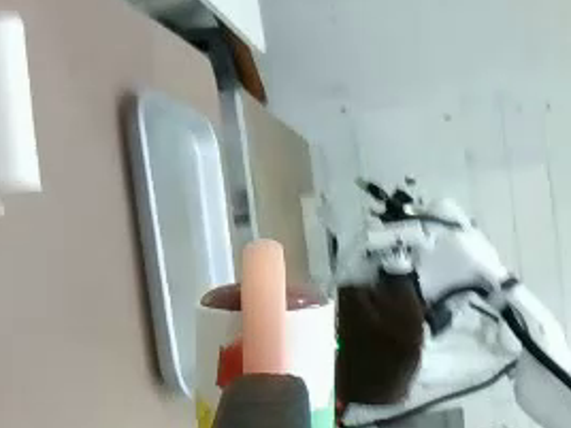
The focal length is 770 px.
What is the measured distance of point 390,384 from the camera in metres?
0.917

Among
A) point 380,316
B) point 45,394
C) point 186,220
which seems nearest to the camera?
point 45,394

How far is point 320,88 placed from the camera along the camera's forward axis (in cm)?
390.2

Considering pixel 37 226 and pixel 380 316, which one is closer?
pixel 37 226

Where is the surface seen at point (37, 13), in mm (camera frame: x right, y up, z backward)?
(-221, 189, -670)

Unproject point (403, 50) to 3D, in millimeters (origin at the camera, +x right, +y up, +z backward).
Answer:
(594, 823, -3789)

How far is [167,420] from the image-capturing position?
32.92 inches

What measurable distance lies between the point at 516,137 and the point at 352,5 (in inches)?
41.19

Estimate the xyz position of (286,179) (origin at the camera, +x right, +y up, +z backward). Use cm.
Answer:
(0.5, 12.0, -269.7)

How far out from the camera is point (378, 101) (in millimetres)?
3827

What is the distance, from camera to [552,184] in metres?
3.589

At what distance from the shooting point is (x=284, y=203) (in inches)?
101.70

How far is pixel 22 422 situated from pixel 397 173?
335.6cm

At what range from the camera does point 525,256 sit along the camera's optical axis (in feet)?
11.874

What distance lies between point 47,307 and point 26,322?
0.040 meters

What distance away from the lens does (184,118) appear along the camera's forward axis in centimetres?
102.6

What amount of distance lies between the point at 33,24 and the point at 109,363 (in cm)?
32.8

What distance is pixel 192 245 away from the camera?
1.018 m

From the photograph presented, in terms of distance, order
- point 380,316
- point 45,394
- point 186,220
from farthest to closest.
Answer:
point 186,220 > point 380,316 > point 45,394

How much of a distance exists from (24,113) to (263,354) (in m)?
0.321

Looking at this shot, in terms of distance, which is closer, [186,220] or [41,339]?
[41,339]

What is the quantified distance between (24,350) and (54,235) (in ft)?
0.382

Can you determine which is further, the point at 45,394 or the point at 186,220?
the point at 186,220
